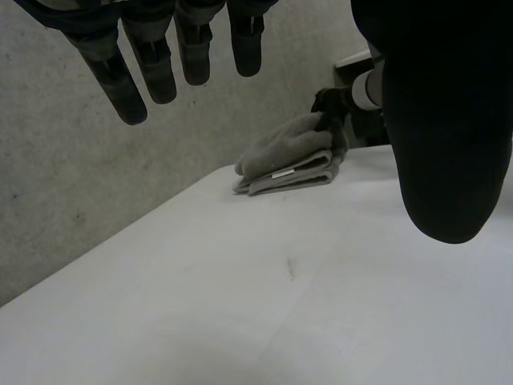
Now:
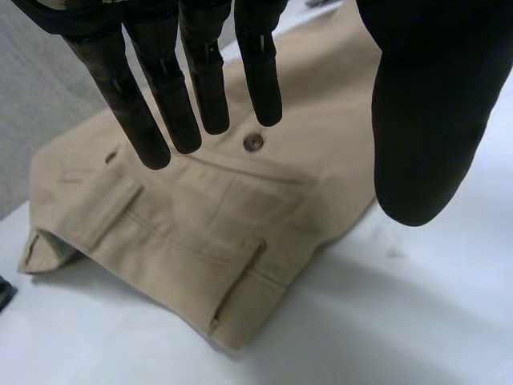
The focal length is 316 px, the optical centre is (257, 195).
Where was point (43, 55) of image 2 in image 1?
out of view
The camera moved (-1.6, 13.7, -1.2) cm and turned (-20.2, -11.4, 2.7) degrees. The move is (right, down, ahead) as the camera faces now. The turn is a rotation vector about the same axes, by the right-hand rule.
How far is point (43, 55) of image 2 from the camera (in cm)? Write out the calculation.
Same point in image 1: out of view, so can't triangulate
Depth ≈ 59.2 cm
